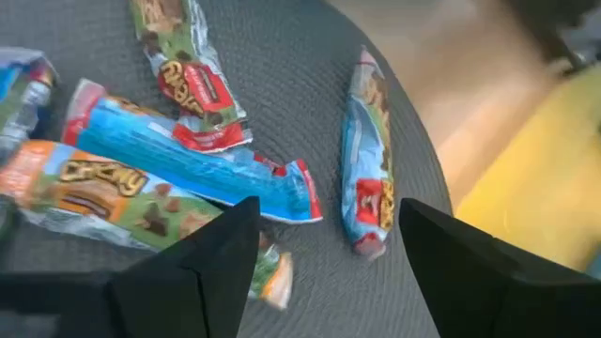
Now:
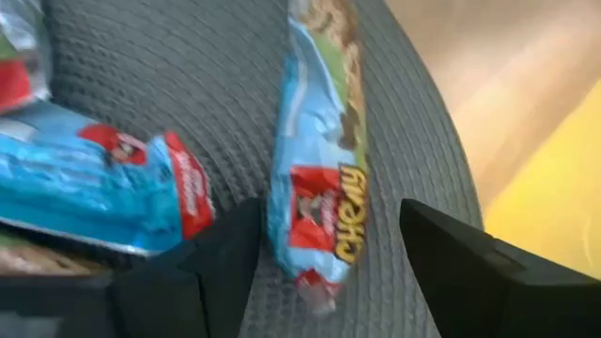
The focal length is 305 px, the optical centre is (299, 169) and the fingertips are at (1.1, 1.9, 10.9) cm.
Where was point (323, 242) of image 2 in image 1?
[374, 220]
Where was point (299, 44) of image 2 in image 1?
[357, 110]
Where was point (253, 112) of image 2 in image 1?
[327, 146]
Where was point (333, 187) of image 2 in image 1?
[378, 191]
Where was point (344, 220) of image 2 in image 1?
[384, 208]
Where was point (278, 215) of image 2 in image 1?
[350, 205]
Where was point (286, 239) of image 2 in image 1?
[356, 219]
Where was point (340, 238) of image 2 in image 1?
[382, 218]
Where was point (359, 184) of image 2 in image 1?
[391, 189]
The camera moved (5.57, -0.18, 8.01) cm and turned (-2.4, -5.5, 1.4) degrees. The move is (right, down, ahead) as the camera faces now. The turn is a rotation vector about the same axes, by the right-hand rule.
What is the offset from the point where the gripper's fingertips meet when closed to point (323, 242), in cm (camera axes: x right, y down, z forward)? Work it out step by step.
Match in image 1: (374, 220)
Lens distortion: small
Without the rotation = (374, 220) rotated by (2.4, 5.5, -1.4) degrees = (406, 206)
Parallax in x = 406 - 323 = 83 px
Pixels from centre = 406 - 299 = 107 px
Depth = (focal length × move right - pixels from centre × move ahead) / parallax = (305 × 5.57 - 107 × 8.01) / 83 = (1698.85 - 857.07) / 83 = 841.78 / 83 = 10.1 cm
Right of the camera = (x - centre x) × depth / focal length = (323 - 299) × 10.1 / 305 = 0.8 cm
Down from the camera = (y - centre y) × depth / focal length = (242 - 169) × 10.1 / 305 = 2.4 cm
Offset = (right, down, depth) - fingertips = (0.8, 2.4, 10.1) - (1.1, 1.9, 10.9) = (-0.3, 0.5, -0.8) cm
Between the fingers? yes
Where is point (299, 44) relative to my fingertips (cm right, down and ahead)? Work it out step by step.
Match in image 1: (357, 110)
Lens distortion: small
Without the rotation = (357, 110) rotated by (2.4, 5.5, -1.4) degrees = (387, 93)
Parallax in x = 387 - 299 = 88 px
Pixels from centre = 387 - 299 = 88 px
Depth = (focal length × move right - pixels from centre × move ahead) / parallax = (305 × 5.57 - 88 × 8.01) / 88 = (1698.85 - 704.88) / 88 = 993.97 / 88 = 11.3 cm
Right of the camera = (x - centre x) × depth / focal length = (299 - 299) × 11.3 / 305 = 0.0 cm
Down from the camera = (y - centre y) × depth / focal length = (44 - 169) × 11.3 / 305 = -4.6 cm
Offset = (right, down, depth) - fingertips = (0.0, -4.6, 11.3) - (1.1, 1.9, 10.9) = (-1.1, -6.5, 0.4) cm
Between the fingers? no
